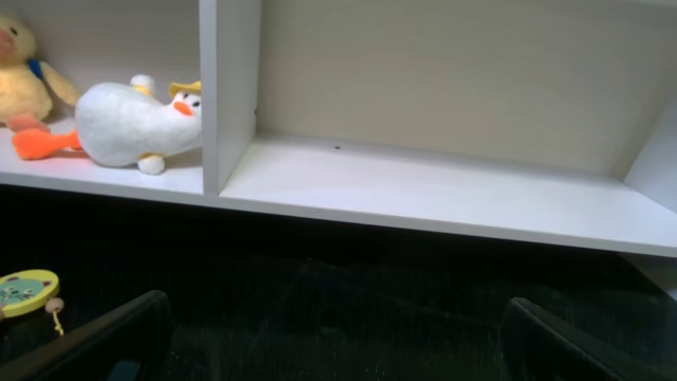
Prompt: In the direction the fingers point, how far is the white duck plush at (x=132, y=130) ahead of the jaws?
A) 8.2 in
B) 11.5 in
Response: A

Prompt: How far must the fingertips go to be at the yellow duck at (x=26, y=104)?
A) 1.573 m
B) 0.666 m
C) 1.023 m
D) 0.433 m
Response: D

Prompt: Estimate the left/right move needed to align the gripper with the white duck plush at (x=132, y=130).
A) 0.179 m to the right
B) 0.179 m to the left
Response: B

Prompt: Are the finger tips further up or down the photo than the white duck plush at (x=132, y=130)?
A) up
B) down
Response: B

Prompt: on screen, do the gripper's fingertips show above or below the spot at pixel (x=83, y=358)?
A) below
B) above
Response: B

